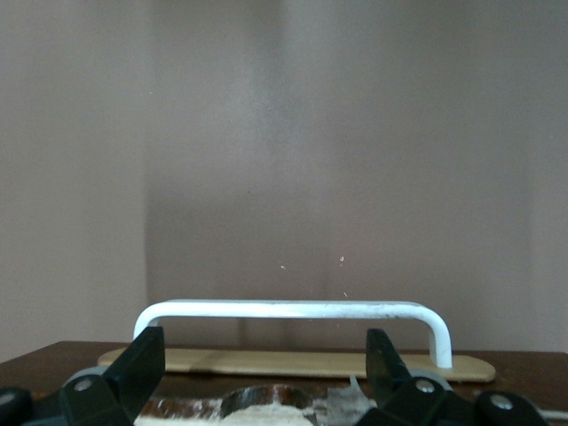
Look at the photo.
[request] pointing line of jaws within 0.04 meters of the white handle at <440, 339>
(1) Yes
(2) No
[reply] 2
